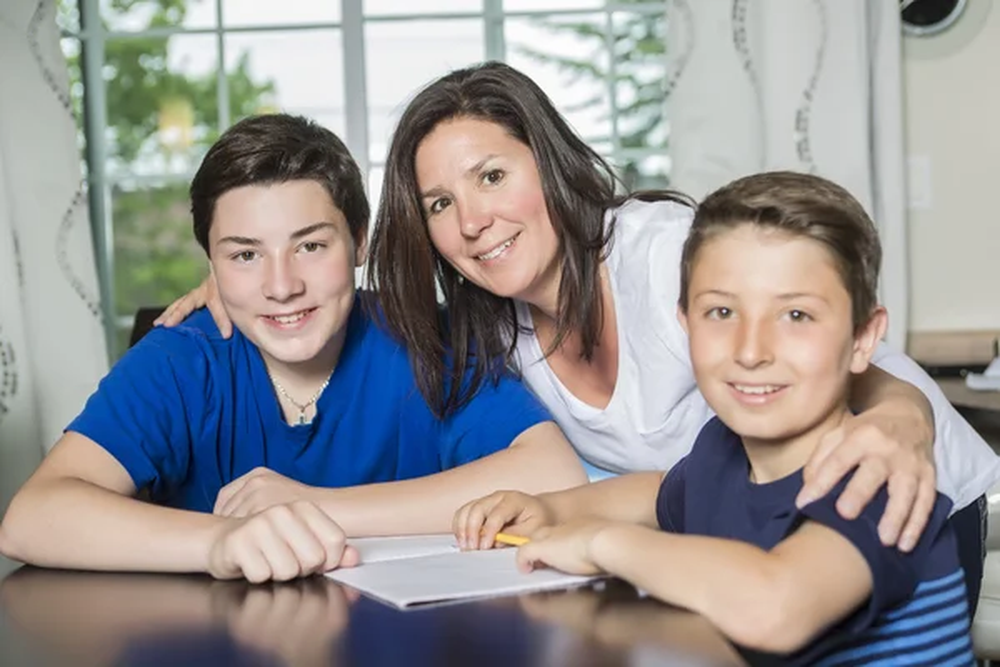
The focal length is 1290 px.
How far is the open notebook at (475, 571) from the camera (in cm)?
103.7
